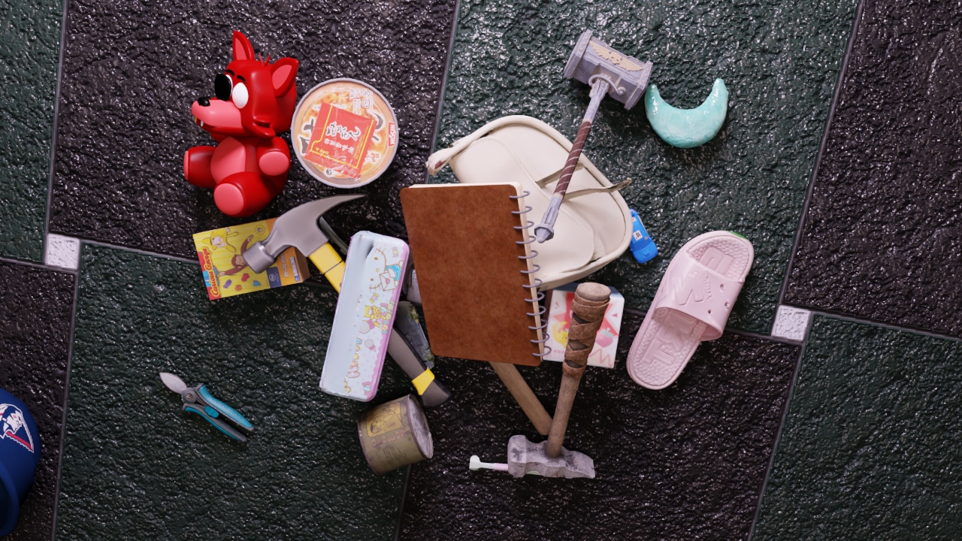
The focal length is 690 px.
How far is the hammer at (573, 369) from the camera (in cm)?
87.2
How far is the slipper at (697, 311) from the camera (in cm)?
90.5
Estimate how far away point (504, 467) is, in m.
0.966
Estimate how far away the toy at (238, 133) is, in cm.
84.2
